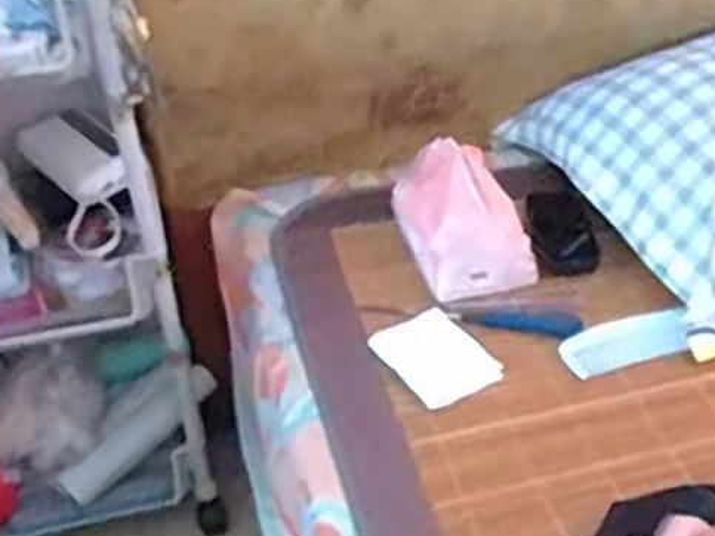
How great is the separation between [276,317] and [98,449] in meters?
0.28

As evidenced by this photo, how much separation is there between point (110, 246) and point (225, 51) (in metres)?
0.19

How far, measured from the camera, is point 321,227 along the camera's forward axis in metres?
0.92

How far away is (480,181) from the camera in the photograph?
849 millimetres

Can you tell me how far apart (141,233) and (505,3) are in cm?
38.3

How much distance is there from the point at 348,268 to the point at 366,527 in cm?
26.9

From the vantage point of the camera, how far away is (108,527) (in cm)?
103.2

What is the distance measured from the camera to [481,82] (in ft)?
3.23

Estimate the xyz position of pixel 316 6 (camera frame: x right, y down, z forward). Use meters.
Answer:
(-0.034, -0.224, 0.877)

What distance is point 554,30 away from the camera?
0.94m

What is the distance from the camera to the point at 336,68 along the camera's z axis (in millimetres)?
929

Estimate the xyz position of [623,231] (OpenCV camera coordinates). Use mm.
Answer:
(234, -32, 867)

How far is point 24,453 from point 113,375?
0.12m

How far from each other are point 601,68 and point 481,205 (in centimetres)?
25.5

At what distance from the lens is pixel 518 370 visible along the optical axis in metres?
0.77

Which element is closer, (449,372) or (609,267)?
(449,372)

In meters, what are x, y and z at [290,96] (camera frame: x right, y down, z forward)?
(-0.059, -0.157, 0.942)

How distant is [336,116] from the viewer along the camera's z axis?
3.185 ft

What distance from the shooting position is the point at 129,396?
3.410 feet
